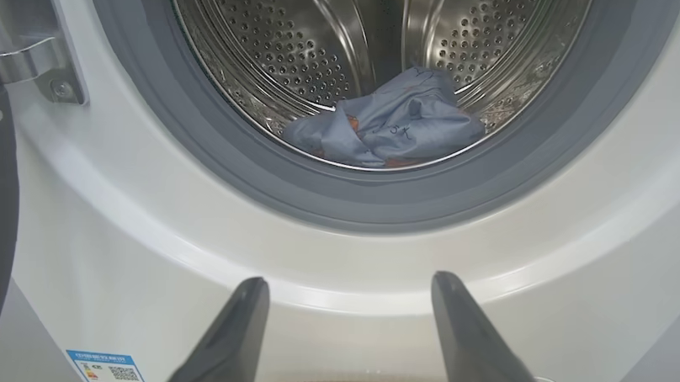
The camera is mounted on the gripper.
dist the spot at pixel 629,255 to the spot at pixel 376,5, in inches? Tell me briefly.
That's roughly 17.2 inches.
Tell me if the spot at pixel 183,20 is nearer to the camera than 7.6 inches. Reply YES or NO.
NO
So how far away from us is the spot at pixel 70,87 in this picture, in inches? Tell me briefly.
It's roughly 10.5 inches from the lens.
